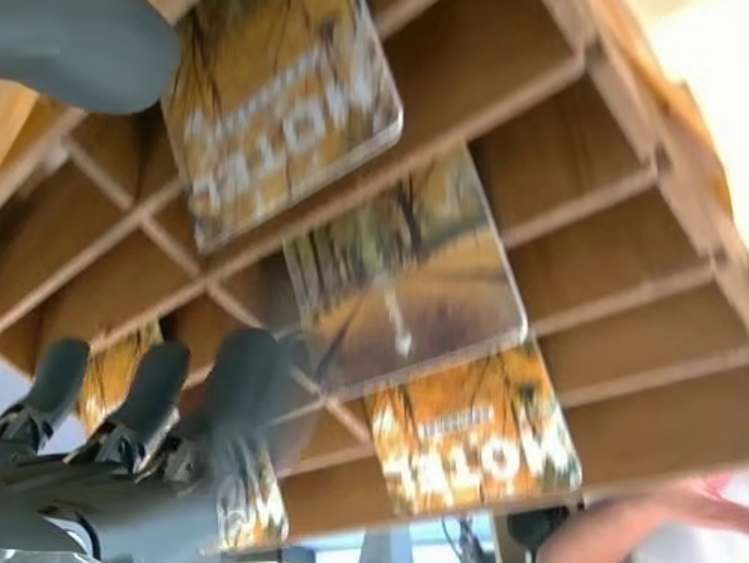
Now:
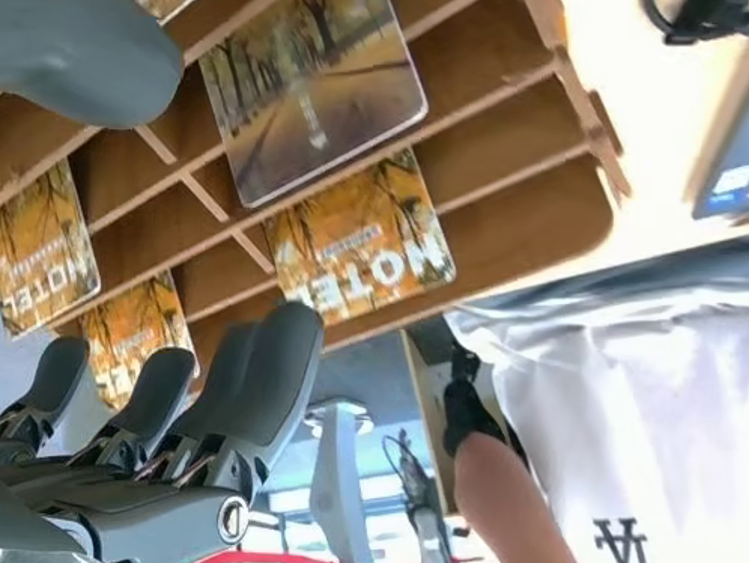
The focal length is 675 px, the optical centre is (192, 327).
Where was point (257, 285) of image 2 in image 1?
[351, 448]
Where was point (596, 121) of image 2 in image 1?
out of view
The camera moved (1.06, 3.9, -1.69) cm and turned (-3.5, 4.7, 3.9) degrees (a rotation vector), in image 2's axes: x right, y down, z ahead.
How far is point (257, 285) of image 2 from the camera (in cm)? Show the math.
Same point in image 1: (351, 448)
Lens distortion: small
Without the rotation = (351, 448) rotated by (3.5, -4.7, -3.9) degrees = (299, 395)
Parallax in y = 395 - 285 = 110 px
Pixels from centre = 395 - 327 = 68 px
Depth = (focal length * move down - pixels from centre * move ahead) / parallax = (675 * 3.9 - 68 * (-1.69)) / 110 = (2632.5 - (-114.92)) / 110 = 2747.42 / 110 = 25.0 cm
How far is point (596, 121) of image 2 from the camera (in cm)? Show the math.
Same point in image 1: out of view, so can't triangulate
Depth ~ 18.5 cm
